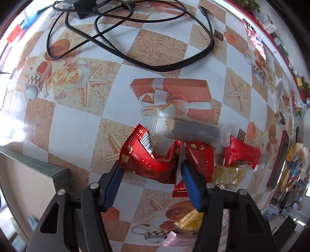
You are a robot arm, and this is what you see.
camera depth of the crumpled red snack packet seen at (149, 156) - 4.0 inches.
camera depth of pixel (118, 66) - 4.5 inches.
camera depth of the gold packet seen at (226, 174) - 5.0 inches.
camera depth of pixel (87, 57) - 4.2 inches.
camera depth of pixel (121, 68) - 4.5 inches.
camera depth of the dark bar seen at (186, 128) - 4.6 inches.
